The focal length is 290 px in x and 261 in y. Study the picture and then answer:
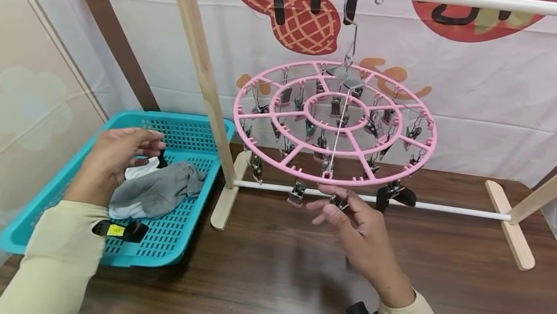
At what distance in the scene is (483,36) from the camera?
44.0 centimetres

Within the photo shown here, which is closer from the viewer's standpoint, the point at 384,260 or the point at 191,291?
the point at 384,260

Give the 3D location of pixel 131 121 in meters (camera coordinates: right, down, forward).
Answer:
(-0.321, -0.089, 0.687)

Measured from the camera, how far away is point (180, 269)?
53.4 cm

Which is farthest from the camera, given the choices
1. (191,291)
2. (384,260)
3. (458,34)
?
(191,291)

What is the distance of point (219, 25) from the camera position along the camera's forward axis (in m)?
0.51

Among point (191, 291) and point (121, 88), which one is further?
point (121, 88)

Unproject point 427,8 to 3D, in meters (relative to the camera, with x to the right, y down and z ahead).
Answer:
(0.233, -0.259, 0.430)

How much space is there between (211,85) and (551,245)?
725 mm

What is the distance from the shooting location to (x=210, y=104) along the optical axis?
1.473 ft

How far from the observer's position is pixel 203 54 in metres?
0.39

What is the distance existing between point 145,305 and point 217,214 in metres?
0.19

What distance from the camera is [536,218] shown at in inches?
22.89

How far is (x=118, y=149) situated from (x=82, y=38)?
338mm

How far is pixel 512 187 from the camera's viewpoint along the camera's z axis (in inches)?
25.31

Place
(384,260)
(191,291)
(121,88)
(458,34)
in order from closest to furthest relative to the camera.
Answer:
(384,260) < (458,34) < (191,291) < (121,88)

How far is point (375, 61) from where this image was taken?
0.52 metres

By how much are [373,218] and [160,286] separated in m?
0.39

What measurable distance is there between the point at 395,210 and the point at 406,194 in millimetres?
251

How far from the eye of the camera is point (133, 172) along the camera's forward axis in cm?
63.5

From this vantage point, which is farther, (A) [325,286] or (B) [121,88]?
(B) [121,88]

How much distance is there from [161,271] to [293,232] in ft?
0.78

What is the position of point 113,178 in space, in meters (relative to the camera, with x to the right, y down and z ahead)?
(-0.212, 0.031, 0.409)
